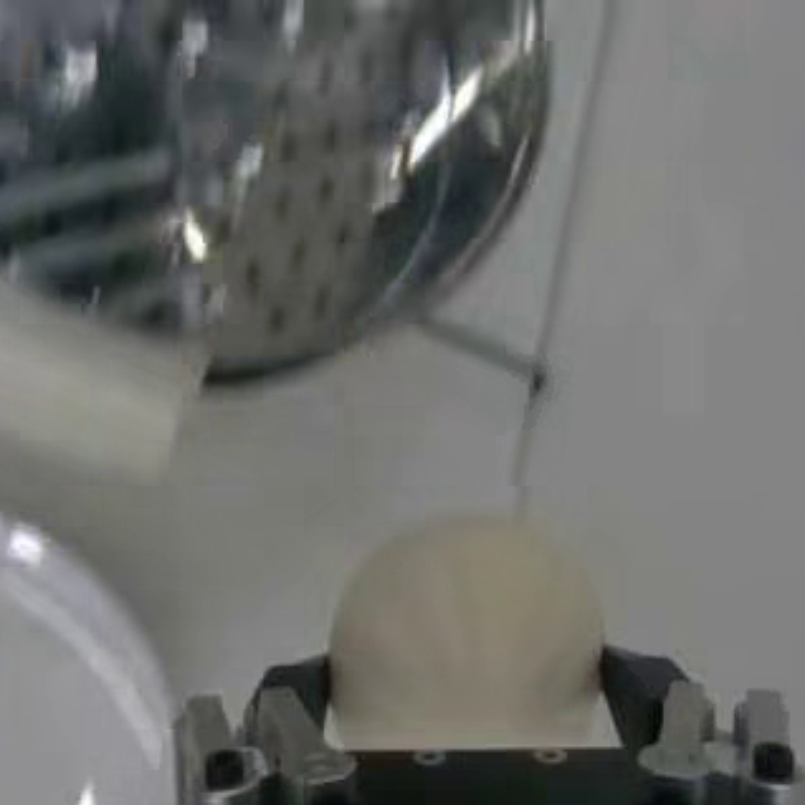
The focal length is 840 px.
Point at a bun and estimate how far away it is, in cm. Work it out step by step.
Position in the image: (469, 626)
Opposite edges: (329, 635), (603, 629)
Apparent size = √((603 − 329)² + (635 − 629)²) = 274 px
Real size ≈ 7.5 cm
Distance = focal length × real size / apparent size = 840 × 7.5 / 274 = 23.0 cm
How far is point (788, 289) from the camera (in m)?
0.66
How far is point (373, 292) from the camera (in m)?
0.37
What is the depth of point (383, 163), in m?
0.39
